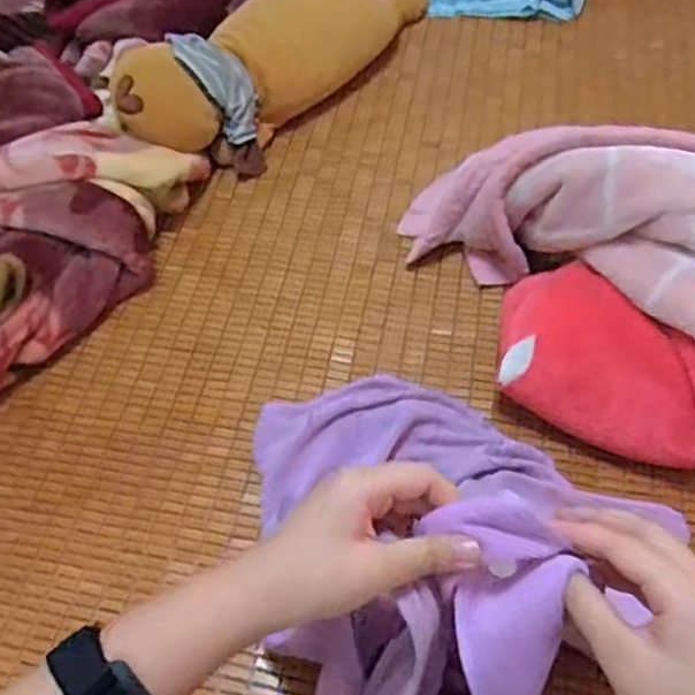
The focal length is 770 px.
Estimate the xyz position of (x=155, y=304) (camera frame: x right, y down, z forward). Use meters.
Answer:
(-0.278, -0.063, 1.102)

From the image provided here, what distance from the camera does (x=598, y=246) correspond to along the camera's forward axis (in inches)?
37.72

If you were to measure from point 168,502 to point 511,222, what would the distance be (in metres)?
0.57

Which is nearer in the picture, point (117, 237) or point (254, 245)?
point (117, 237)

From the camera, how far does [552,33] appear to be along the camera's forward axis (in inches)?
59.42

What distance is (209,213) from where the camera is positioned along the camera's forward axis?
1.22m

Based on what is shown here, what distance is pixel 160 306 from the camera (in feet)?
3.61

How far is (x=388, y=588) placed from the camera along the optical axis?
0.36 metres

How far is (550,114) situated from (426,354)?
0.59m

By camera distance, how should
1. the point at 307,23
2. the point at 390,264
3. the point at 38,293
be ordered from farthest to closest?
1. the point at 307,23
2. the point at 390,264
3. the point at 38,293

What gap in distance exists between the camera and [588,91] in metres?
1.41

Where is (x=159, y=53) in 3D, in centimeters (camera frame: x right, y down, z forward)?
(-28.8, -45.1, 115.6)

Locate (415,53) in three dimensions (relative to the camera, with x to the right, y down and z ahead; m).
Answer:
(0.133, -0.572, 1.480)

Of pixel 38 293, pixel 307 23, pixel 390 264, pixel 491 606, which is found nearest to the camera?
pixel 491 606

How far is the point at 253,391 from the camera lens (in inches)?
40.09

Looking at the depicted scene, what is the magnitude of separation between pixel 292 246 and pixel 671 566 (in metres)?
0.91

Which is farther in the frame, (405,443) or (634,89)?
(634,89)

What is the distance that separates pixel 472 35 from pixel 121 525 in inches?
45.50

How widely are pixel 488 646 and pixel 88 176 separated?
91.0 centimetres

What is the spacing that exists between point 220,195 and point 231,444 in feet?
1.52

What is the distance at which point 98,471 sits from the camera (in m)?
0.95

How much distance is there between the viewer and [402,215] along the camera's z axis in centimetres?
119.9

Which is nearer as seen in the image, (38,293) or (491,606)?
(491,606)
